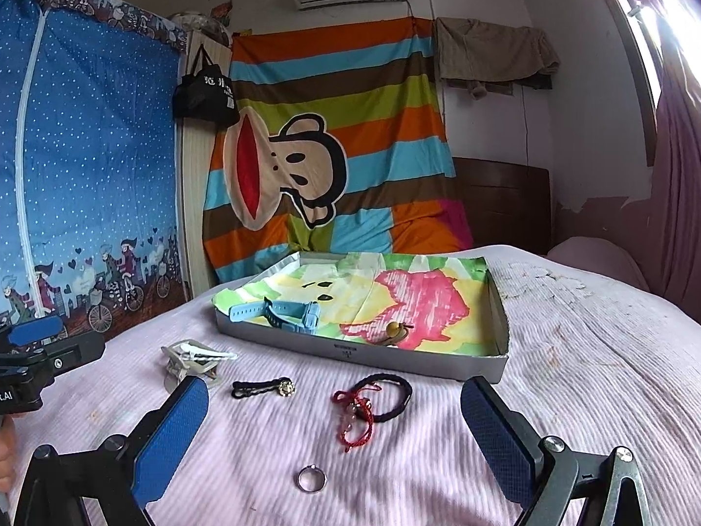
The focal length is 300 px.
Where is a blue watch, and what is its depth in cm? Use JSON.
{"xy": [265, 308], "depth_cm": 35.8}
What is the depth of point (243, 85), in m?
1.372
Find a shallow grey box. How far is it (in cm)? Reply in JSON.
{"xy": [428, 363], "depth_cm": 27.0}
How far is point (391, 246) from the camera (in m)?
1.267
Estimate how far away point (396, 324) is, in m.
0.327
